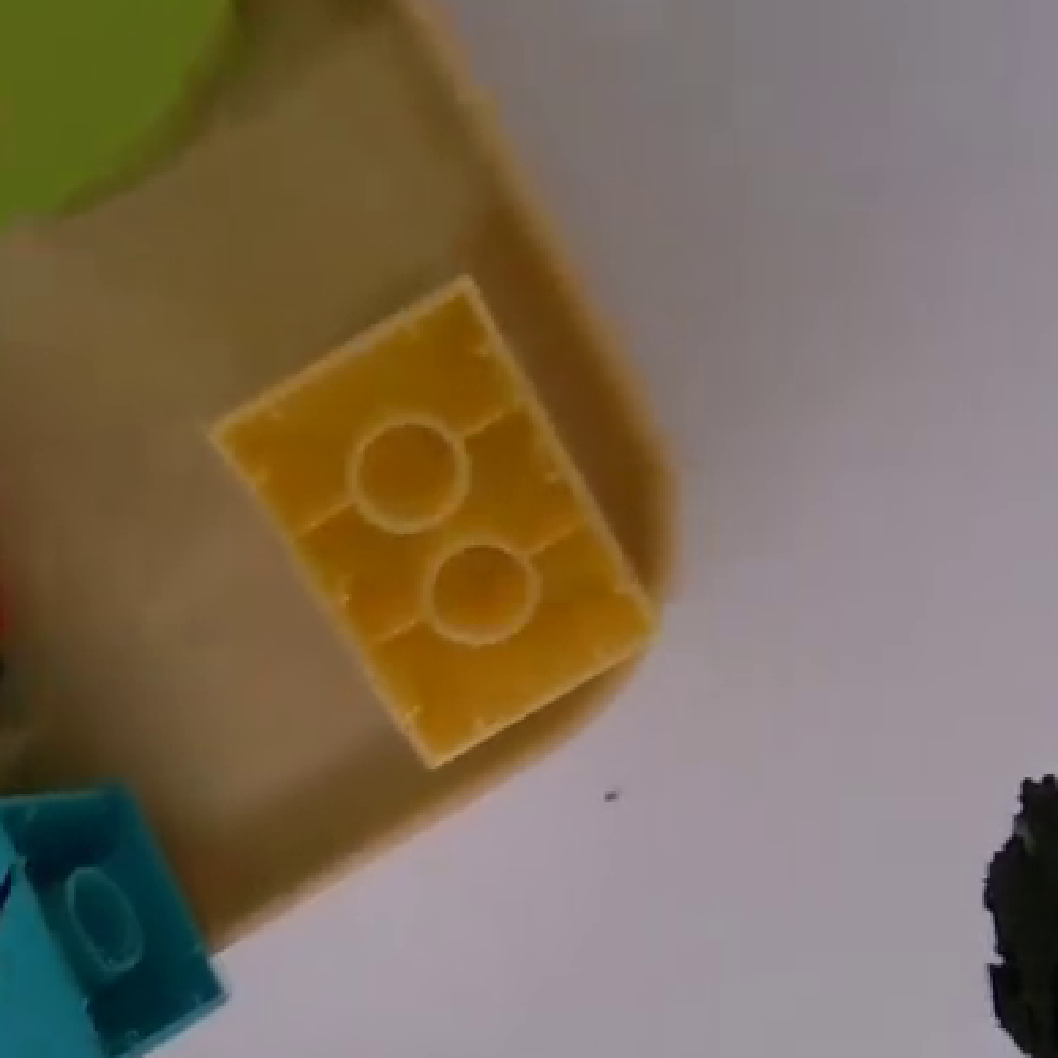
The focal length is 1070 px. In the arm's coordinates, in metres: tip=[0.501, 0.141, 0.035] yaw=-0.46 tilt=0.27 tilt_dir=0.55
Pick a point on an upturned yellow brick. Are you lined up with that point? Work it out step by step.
Upturned yellow brick: at (440, 535)
Going straight down, the gripper lands at: (434, 712)
Error right in the picture ≈ 0.002 m
Error up in the picture ≈ 0.021 m
Picture right, in the arm's axes = (cos(yaw), sin(yaw)) = (cos(-0.46), sin(-0.46)) = (0.896, -0.444)
Picture up, in the arm's axes = (-sin(yaw), cos(yaw)) = (0.444, 0.896)
Move = error right × picture right + error up × picture up = 0.002 × (0.896, -0.444) + 0.021 × (0.444, 0.896) = (0.011, 0.018) m
Goal = tip + move = (0.501, 0.141) + (0.011, 0.018) = (0.512, 0.159) m
Length of the move = √(0.011² + 0.018²) = 0.021 m
Lined up (within 0.02 m)? 0.021 ≥ 0.02, so no
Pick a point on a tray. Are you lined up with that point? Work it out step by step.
Tray: at (464, 118)
Going straight down, the gripper lands at: (434, 712)
Error right in the picture ≈ 0.007 m
Error up in the picture ≈ 0.068 m
Picture right, in the arm's axes = (cos(yaw), sin(yaw)) = (cos(-0.46), sin(-0.46)) = (0.896, -0.444)
Picture up, in the arm's axes = (-sin(yaw), cos(yaw)) = (0.444, 0.896)
Move = error right × picture right + error up × picture up = 0.007 × (0.896, -0.444) + 0.068 × (0.444, 0.896) = (0.036, 0.058) m
Goal = tip + move = (0.501, 0.141) + (0.036, 0.058) = (0.537, 0.199) m
Length of the move = √(0.036² + 0.058²) = 0.068 m
Lined up (within 0.02 m)? 0.068 ≥ 0.02, so no
